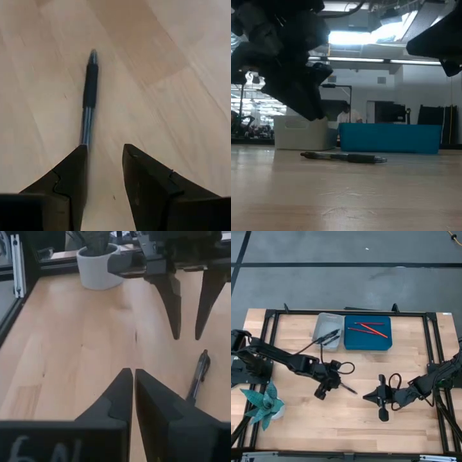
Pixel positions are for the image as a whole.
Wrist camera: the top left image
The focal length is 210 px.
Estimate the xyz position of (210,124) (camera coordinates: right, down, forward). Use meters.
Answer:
(0.072, 0.007, 0.171)

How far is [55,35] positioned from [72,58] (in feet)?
0.105

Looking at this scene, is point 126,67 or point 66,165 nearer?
point 66,165

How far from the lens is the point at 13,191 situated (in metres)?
0.162

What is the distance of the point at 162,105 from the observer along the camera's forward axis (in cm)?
17.6

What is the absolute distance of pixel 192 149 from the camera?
0.166 metres

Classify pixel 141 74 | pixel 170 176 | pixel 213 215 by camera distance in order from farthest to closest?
1. pixel 141 74
2. pixel 170 176
3. pixel 213 215

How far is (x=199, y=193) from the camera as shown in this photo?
0.208ft

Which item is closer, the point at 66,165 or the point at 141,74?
the point at 66,165

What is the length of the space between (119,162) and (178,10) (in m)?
0.146

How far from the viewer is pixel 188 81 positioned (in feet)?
0.591

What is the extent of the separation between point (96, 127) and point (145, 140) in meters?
0.041

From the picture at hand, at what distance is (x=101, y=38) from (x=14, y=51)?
88 millimetres

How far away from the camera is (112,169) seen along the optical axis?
0.164 metres

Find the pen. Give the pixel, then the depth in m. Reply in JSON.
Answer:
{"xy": [86, 103], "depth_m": 0.174}

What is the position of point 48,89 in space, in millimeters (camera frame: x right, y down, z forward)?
(-61, -23, 184)

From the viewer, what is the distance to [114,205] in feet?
0.517

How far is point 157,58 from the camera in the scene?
0.187 metres
